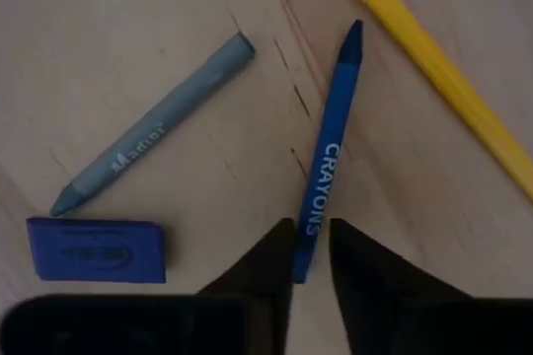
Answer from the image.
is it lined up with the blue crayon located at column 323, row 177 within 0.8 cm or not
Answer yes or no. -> No.
